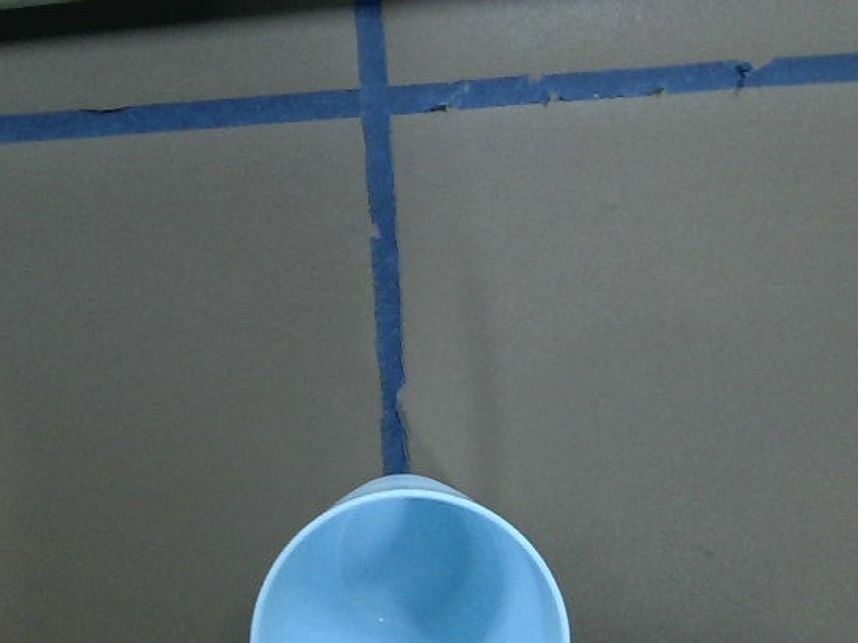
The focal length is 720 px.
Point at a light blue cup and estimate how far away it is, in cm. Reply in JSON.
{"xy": [411, 568], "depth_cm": 24.6}
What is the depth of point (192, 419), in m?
0.257
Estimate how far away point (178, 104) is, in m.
0.252
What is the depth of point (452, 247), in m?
0.252
